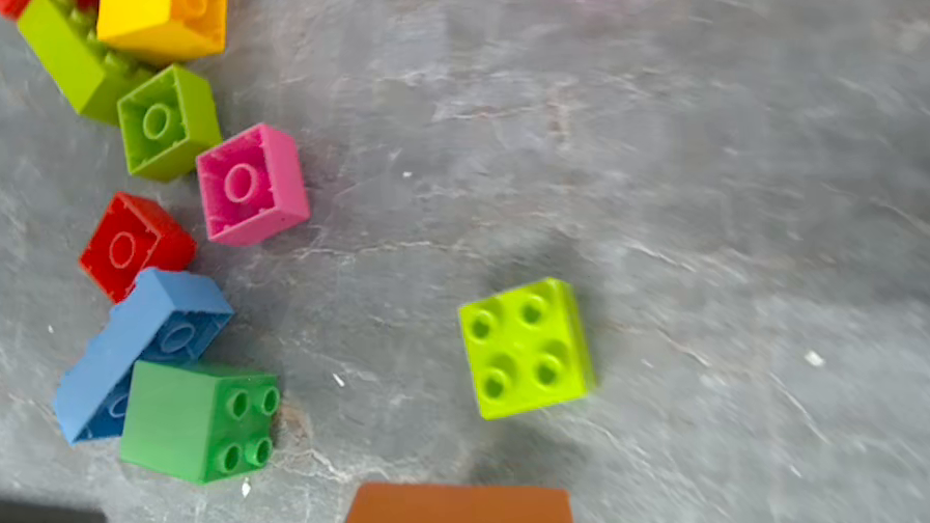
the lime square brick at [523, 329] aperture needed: 3.4 cm
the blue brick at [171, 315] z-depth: 25.4 cm
